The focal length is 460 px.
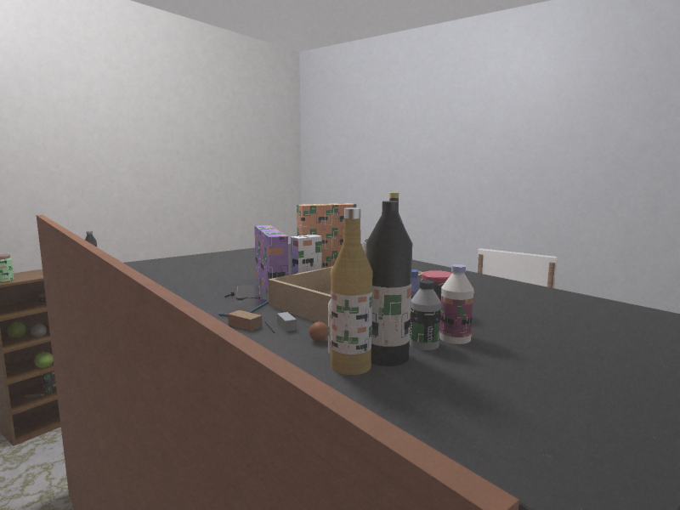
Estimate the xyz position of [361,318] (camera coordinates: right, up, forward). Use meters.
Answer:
(0.039, -0.114, 0.820)

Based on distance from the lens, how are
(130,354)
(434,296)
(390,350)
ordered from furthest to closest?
(434,296) > (390,350) > (130,354)

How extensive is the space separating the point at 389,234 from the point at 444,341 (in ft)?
1.025

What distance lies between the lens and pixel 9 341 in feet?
7.229

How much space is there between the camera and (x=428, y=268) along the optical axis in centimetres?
175.8

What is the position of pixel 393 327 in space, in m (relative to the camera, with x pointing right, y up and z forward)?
(0.102, -0.137, 0.859)

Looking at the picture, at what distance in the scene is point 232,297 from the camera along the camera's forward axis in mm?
1346

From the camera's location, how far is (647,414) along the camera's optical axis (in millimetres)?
703

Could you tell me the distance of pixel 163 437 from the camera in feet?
2.136

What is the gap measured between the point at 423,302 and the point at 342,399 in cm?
63.5

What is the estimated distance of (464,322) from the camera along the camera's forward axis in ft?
3.213

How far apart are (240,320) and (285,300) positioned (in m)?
0.162

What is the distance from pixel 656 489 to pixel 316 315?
2.419 feet

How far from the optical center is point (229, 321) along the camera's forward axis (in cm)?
109.5

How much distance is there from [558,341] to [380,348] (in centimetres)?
42.6

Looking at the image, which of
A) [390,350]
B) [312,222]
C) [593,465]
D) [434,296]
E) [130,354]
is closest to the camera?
[593,465]

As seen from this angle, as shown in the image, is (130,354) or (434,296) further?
(434,296)

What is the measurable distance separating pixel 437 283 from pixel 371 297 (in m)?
0.349

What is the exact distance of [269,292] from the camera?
1249mm

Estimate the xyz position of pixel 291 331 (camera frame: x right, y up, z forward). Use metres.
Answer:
(-0.113, -0.177, 1.059)

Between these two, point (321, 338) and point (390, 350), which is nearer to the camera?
point (390, 350)

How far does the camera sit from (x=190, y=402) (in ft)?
1.776

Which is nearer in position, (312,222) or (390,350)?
(390,350)
